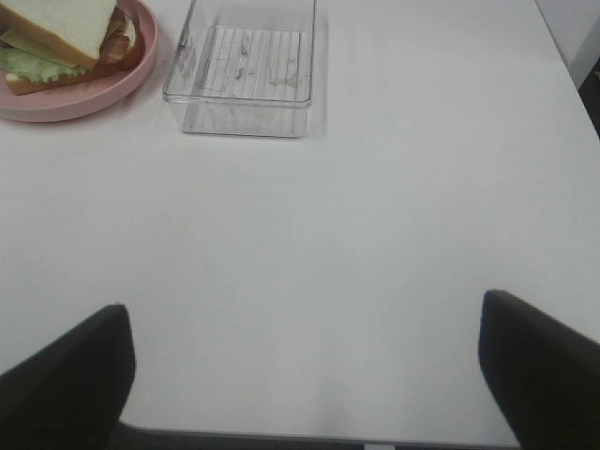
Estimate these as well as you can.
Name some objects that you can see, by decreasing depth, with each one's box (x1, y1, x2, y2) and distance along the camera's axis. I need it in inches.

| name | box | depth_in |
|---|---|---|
| clear plastic container | [163, 0, 316, 138] | 20.1 |
| sandwich | [0, 0, 143, 95] | 18.2 |
| pink plate | [0, 0, 158, 122] | 17.0 |

